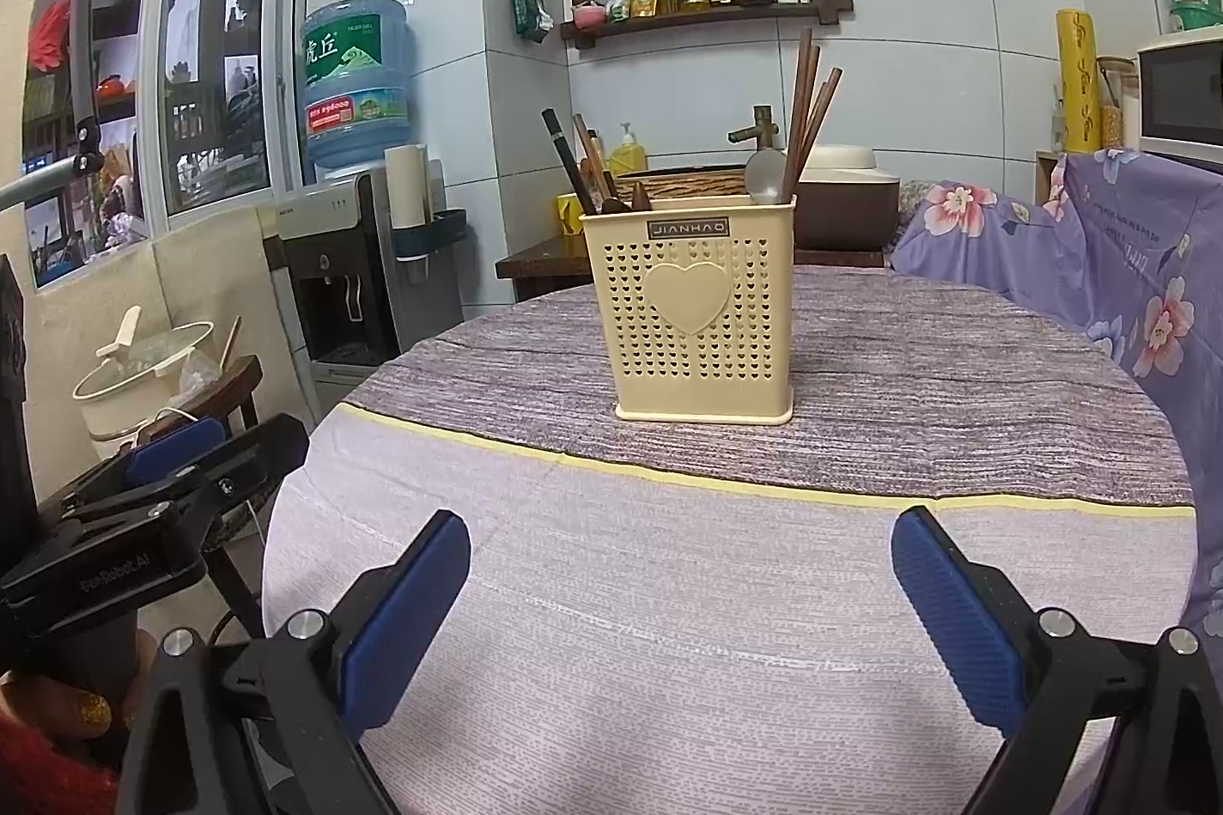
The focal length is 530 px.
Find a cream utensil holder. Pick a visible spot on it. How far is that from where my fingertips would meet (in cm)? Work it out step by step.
Where the fingertips would meet: at (684, 508), depth ≈ 12.9 cm
Cream utensil holder: at (690, 278), depth ≈ 33.9 cm
Forward = object depth - fingertip depth = 33.9 - 12.9 = 21.0 cm
Right of the fingertips ≈ 0.6 cm
Down from the fingertips ≈ -9.1 cm
Distance = √(forward² + right² + down²) = √(21.0² + 0.6² + (-9.1)²) = 22.9 cm
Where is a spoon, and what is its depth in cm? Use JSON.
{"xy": [767, 166], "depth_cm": 34.9}
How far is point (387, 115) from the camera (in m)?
0.920
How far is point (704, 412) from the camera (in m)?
0.384
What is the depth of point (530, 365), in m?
0.512
